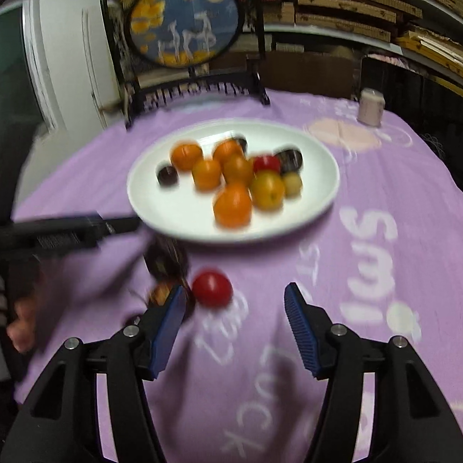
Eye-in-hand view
1. the depth at the red tomato? [millimetres] Number only.
153
2. Planning a pinch grasp: is the red tomato narrower than the 70 millimeters finger gap? True or false?
true
3. Report the depth value at the drink can. [millimetres] Number only.
372
